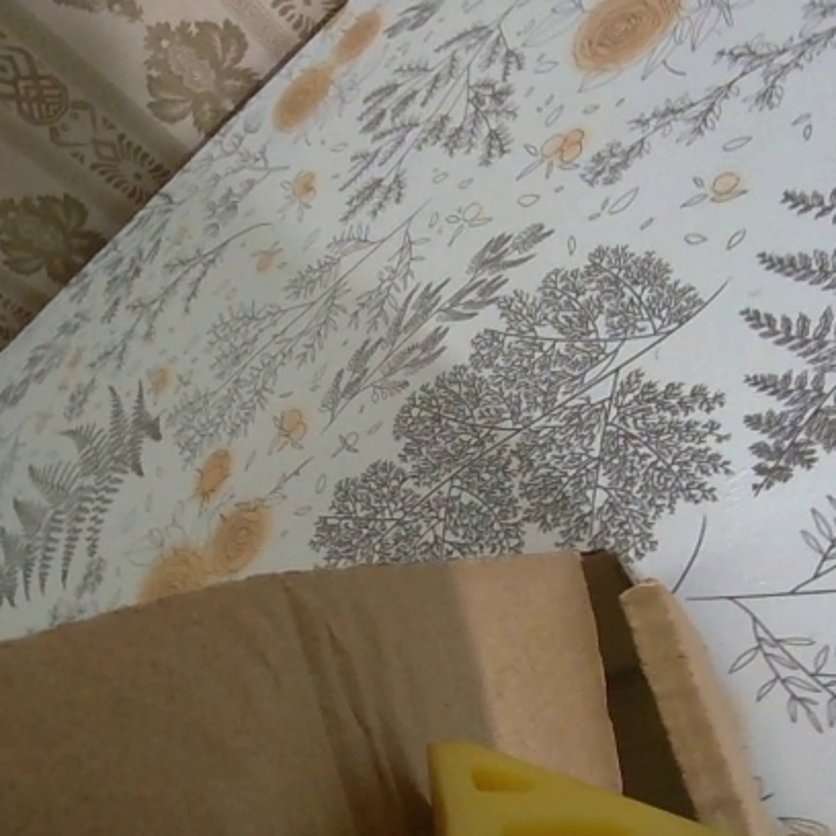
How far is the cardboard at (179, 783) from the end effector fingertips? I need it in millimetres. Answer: about 29 millimetres
